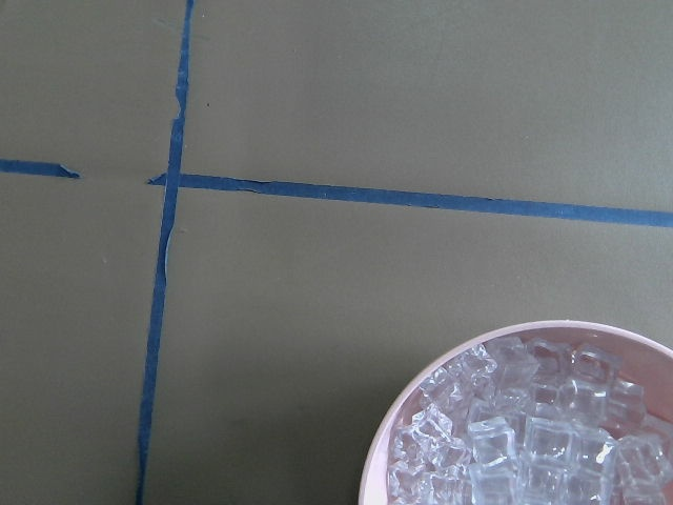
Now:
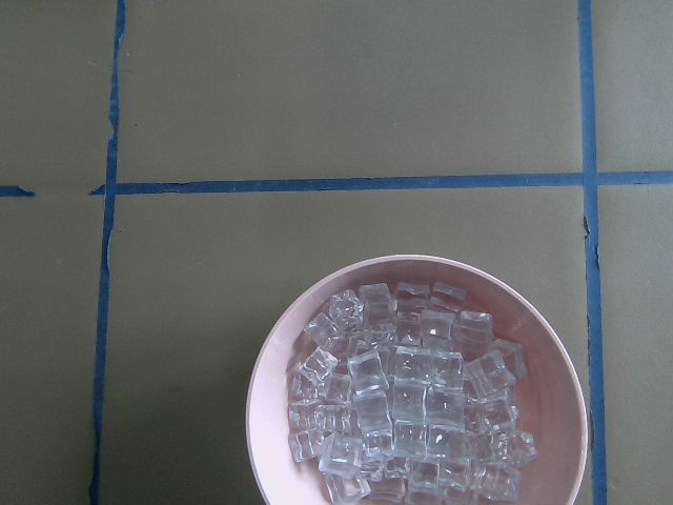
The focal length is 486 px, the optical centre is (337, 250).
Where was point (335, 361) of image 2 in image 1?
[450, 423]
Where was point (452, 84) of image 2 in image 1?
[601, 95]
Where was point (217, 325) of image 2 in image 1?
[292, 354]
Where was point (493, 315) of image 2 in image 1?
[648, 387]
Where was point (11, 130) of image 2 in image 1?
[53, 96]
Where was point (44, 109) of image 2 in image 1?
[96, 74]
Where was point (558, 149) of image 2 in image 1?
out of view
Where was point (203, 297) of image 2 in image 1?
[278, 319]
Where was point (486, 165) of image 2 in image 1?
[632, 198]
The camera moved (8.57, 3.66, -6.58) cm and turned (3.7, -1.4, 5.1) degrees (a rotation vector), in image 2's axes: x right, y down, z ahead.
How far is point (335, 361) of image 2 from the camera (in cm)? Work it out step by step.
Same point in image 1: (450, 423)
Lens distortion: small
With the camera's turn undone = (450, 423) rotated by (-3.7, 1.4, -5.1) degrees = (482, 449)
Disparity in x = 482 - 335 = 147 px
Pixels from centre = 482 - 337 = 145 px
Depth = (focal length * move right - pixels from centre * move ahead) / disparity = (486 * 8.57 - 145 * (-6.58)) / 147 = (4165.02 - (-954.1)) / 147 = 5119.12 / 147 = 34.8 cm
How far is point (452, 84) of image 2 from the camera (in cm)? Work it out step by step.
Same point in image 1: (601, 95)
Lens distortion: small
With the camera's turn undone = (601, 95) rotated by (-3.7, 1.4, -5.1) degrees = (598, 104)
Disparity in x = 598 - 452 = 146 px
Pixels from centre = 598 - 337 = 261 px
Depth = (focal length * move right - pixels from centre * move ahead) / disparity = (486 * 8.57 - 261 * (-6.58)) / 146 = (4165.02 - (-1717.38)) / 146 = 5882.4 / 146 = 40.3 cm
